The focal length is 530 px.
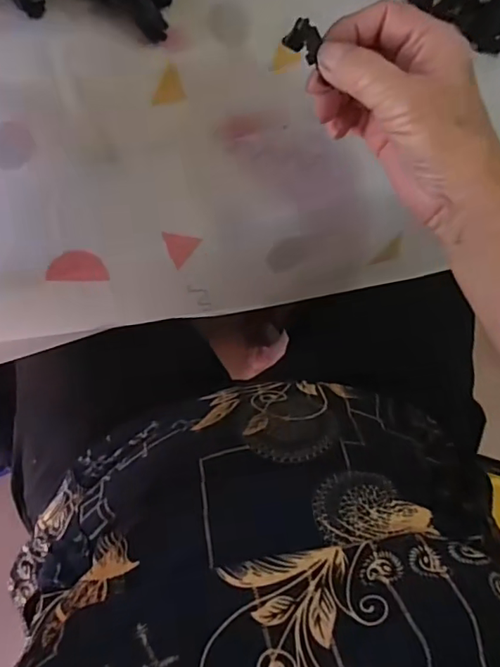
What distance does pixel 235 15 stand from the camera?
367 millimetres

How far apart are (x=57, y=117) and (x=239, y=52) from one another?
133mm

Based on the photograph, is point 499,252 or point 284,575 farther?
point 499,252

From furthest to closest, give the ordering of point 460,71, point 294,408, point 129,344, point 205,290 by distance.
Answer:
point 129,344 → point 205,290 → point 294,408 → point 460,71

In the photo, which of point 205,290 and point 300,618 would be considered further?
point 205,290

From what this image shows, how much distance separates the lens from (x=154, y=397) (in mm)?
538

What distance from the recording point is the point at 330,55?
0.276 meters

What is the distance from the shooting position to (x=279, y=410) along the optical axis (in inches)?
13.65

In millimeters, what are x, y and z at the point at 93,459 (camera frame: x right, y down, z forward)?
(-119, 95, 399)

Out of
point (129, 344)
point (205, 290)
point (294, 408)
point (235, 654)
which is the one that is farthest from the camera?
point (129, 344)

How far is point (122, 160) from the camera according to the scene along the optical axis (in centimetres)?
35.3

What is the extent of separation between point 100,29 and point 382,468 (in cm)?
34.3

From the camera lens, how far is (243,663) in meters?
0.220

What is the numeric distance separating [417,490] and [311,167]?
0.223 meters

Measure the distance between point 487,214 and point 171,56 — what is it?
0.232 metres

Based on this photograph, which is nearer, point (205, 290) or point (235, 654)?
point (235, 654)

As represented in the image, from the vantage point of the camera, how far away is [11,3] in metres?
0.343

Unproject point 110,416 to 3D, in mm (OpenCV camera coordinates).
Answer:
(-139, 83, 525)

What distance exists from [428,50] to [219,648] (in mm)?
300

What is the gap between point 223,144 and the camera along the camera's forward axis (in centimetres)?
36.4

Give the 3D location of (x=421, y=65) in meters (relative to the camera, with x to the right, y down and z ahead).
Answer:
(0.088, -0.137, 0.273)

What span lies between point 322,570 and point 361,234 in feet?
0.827

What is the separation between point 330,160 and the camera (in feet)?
1.223
